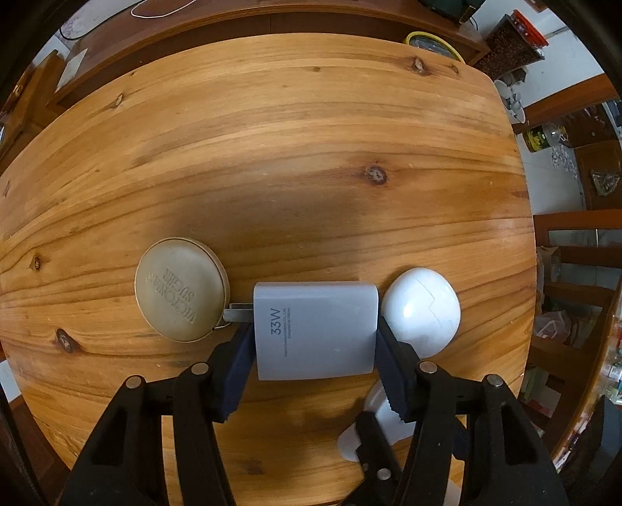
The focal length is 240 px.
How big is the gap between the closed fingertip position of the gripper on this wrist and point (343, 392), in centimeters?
5.0

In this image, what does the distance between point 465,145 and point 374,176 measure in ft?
0.288

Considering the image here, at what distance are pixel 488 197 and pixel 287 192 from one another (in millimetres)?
149

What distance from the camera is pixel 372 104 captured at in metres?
0.124

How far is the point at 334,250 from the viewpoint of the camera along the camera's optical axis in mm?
126

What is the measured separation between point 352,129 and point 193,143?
0.302 ft

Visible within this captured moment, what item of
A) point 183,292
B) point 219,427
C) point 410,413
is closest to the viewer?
point 410,413

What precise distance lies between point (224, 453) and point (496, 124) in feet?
1.146

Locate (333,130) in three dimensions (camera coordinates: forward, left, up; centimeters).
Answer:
(12.2, -1.2, 7.4)

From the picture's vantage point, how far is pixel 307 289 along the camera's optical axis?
0.329ft

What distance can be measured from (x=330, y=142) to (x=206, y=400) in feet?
0.438

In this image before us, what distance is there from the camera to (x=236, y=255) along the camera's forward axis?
119 millimetres

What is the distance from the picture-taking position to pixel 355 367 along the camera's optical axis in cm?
10.1

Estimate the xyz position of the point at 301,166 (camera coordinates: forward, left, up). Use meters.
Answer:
(0.121, 0.006, 0.050)

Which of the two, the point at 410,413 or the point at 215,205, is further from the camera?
the point at 215,205

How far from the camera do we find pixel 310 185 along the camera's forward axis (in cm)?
12.2

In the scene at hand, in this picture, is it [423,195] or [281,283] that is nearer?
[281,283]

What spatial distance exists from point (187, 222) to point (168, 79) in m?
0.107

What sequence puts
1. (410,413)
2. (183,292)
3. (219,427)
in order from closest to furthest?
(410,413)
(183,292)
(219,427)

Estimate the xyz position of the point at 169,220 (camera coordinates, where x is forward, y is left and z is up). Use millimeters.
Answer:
(112, 78, 22)

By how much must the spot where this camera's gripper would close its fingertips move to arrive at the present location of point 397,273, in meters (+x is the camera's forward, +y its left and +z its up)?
(0.001, -0.050, 0.028)

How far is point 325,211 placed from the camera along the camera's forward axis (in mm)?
124

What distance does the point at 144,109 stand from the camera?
103 millimetres

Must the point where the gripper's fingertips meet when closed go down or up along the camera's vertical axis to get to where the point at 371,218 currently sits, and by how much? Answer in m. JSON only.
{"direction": "up", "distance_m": 0.058}

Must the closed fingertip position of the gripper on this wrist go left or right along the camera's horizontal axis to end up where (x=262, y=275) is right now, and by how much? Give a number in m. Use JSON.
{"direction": "left", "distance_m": 0.025}

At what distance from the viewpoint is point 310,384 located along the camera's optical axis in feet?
0.419
